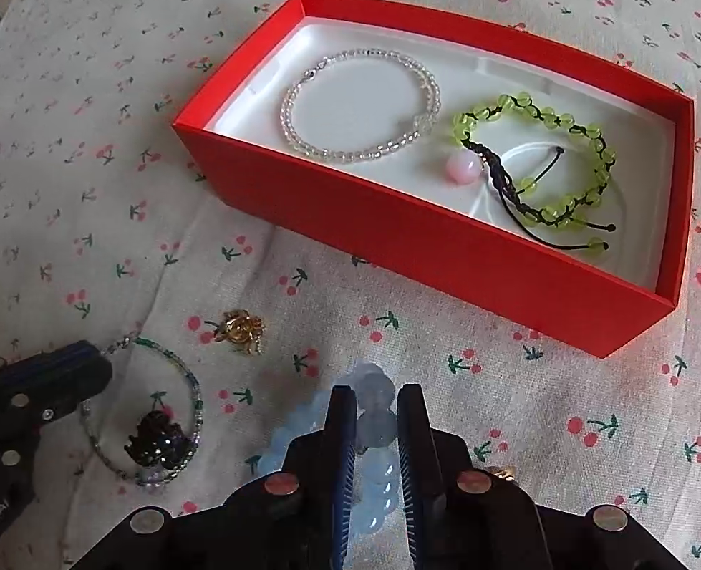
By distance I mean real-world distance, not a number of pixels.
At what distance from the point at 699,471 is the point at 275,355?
0.173 metres

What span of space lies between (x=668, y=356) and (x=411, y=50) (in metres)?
0.161

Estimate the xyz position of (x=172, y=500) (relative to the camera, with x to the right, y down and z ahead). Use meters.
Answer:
(-0.071, 0.084, 0.149)

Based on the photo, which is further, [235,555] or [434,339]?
[434,339]

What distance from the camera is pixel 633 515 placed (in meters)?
0.118

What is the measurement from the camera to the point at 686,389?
5.10 inches

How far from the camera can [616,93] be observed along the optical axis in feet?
0.446

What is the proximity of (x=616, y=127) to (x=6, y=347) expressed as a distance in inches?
12.17

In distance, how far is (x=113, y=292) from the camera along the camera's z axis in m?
0.186

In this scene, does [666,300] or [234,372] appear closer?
[666,300]

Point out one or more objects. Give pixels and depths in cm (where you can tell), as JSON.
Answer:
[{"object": "clear bead bracelet", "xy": [360, 115]}, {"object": "red box", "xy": [434, 240], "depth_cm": 12.9}, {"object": "blue bead bracelet", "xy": [367, 413]}, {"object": "green thin-bead bracelet", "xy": [198, 405]}, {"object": "pink bead", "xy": [462, 170], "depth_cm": 13.8}, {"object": "green bead bracelet", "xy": [540, 162]}]

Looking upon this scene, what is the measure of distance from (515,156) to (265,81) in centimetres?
10.7

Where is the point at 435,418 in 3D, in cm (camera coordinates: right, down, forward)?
(3.0, 4.8, 15.0)

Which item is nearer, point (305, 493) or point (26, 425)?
point (305, 493)

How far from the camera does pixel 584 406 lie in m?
0.136

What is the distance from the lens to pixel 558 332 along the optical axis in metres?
0.143

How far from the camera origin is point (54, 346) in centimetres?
18.3

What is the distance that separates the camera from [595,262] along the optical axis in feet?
0.402
